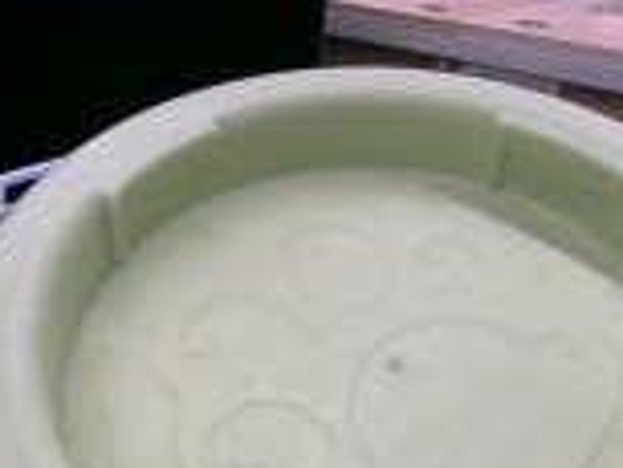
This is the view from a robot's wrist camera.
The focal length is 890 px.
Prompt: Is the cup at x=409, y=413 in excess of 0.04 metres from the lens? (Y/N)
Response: Y

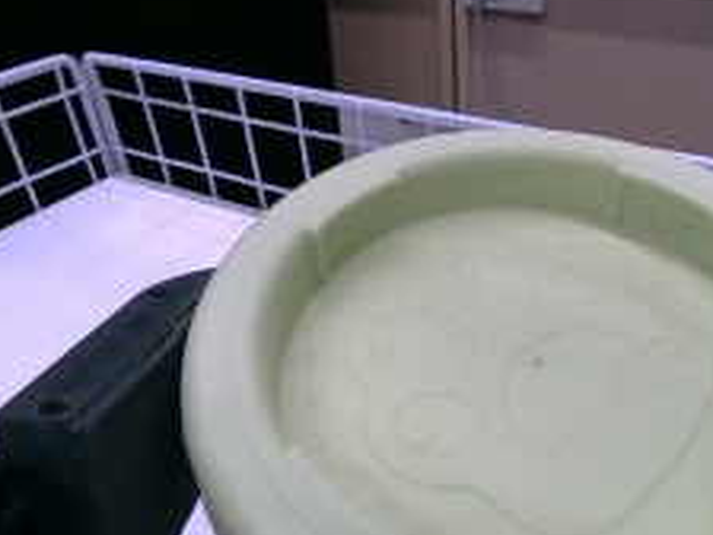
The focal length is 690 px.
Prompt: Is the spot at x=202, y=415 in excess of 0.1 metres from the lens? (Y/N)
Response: N

